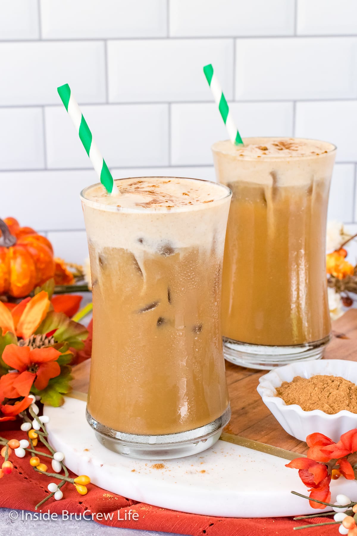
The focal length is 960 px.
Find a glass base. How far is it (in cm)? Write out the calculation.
Position in the image: (160, 441)
Opposite edges: (100, 442), (219, 438)
Size in the image = √((219 − 100)² + (442 − 438)²) = 119 px
Physical size ≈ 6.5 cm
Distance = focal length × physical size ÷ size in the image = 960 × 6.5 ÷ 119 = 52.4 cm
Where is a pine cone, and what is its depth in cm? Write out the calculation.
Position in the image: (37, 341)
Opposite edges: (18, 343), (54, 340)
Size in the image = √((54 − 18)² + (343 − 340)²) = 36 px
Physical size ≈ 2.3 cm
Distance = focal length × physical size ÷ size in the image = 960 × 2.3 ÷ 36 = 61.3 cm
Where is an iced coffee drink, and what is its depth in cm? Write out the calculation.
Position in the image: (157, 314)
Opposite edges: (157, 177), (159, 456)
Size in the image = √((159 − 157)² + (456 − 177)²) = 279 px
Physical size ≈ 14.8 cm
Distance = focal length × physical size ÷ size in the image = 960 × 14.8 ÷ 279 = 50.9 cm
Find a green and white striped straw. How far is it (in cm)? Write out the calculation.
Position in the image: (87, 139)
Opposite edges: (61, 85), (114, 194)
Size in the image = √((114 − 61)² + (194 − 85)²) = 121 px
Physical size ≈ 6.5 cm
Distance = focal length × physical size ÷ size in the image = 960 × 6.5 ÷ 121 = 51.6 cm
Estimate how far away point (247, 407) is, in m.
0.579
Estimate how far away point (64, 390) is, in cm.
58.7
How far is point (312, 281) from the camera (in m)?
0.620
